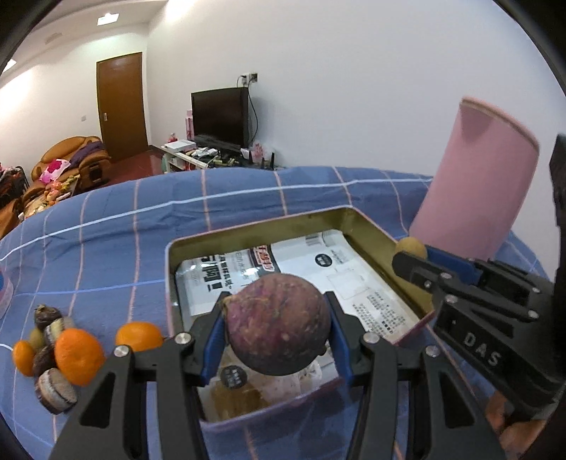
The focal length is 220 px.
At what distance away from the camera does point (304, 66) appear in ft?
3.096

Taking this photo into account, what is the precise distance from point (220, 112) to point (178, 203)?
4.991ft

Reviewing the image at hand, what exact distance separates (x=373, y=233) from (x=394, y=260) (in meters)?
0.081

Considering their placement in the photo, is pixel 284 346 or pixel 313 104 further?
pixel 313 104

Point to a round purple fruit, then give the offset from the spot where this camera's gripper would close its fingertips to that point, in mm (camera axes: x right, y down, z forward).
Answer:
[277, 323], offset (0, -3, -51)

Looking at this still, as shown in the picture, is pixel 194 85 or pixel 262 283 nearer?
pixel 262 283

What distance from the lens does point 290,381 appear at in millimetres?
132

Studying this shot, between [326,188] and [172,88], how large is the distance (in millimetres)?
2986

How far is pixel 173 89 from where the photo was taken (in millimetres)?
2057

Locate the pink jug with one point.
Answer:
(474,183)

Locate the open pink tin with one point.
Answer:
(169,255)

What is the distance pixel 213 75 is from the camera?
1.470m

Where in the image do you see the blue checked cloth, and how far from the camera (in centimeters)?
(106, 241), 20.5 centimeters

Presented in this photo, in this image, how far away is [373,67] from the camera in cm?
70.5

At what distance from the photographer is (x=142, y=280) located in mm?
193

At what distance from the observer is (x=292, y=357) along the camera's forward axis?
0.259ft

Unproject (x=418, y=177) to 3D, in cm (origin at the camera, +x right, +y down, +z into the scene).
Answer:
(25.7, -11.8, 32.0)

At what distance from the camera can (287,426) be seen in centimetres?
10.6

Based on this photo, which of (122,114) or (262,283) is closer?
(262,283)

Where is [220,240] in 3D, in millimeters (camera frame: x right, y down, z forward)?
(-53, -2, 200)

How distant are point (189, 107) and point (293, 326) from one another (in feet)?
8.657
